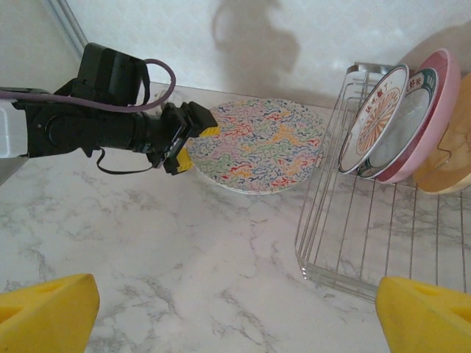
If someone looks at a mirrored copy of this photo, which side, left or right, should they search for the pink plate at (442, 60)?
[A] left
[B] right
=> [A]
Which side, right or left, should the arm veer to deliberately nudge the pink plate at (442, 60)?
[A] left
[B] right
=> [B]
